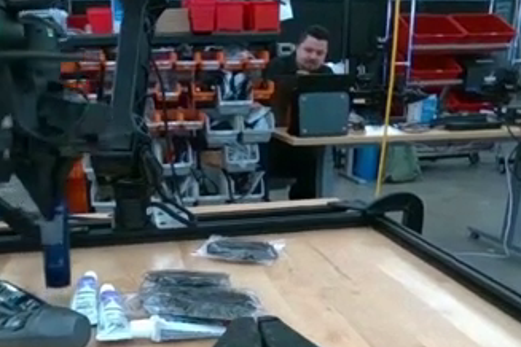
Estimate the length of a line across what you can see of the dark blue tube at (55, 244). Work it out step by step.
True size ~ 8.2 cm
Edge pixels: (53, 214), (59, 287)
Size in pixels = sqrt((59 - 53)**2 + (287 - 214)**2) = 73 px
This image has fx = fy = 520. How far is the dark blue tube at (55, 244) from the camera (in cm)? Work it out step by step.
Distance = focal length * true size / size in pixels = 520 * 8.2 / 73 = 58.4 cm
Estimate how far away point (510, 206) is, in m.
2.881
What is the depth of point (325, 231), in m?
0.780
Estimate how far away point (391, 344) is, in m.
0.465
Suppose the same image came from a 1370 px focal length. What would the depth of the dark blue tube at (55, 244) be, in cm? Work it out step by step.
Distance = focal length * true size / size in pixels = 1370 * 8.2 / 73 = 153.9 cm
